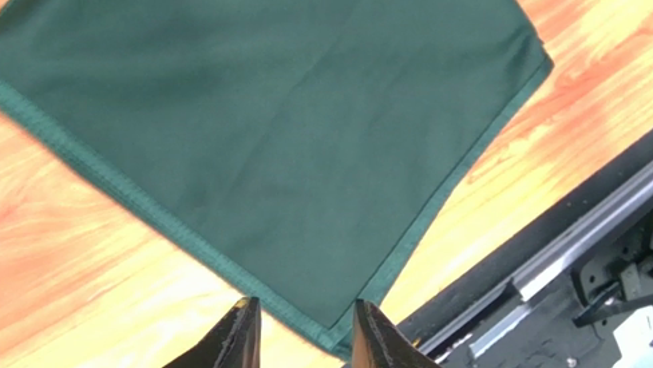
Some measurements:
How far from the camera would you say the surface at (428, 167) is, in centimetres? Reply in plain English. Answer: Looking through the camera, the surface at (428, 167) is about 36.1cm away.
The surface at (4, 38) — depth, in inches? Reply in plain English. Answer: Looking through the camera, the surface at (4, 38) is about 9.8in away.
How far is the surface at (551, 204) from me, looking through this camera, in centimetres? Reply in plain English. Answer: The camera is separated from the surface at (551, 204) by 41.6cm.
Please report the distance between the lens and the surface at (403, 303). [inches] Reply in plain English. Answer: Along the camera's viewing axis, the surface at (403, 303) is 14.2in out.
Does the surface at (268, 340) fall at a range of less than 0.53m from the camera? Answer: yes
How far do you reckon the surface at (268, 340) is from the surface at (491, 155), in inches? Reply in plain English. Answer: distance from the surface at (268, 340) to the surface at (491, 155) is roughly 7.4in
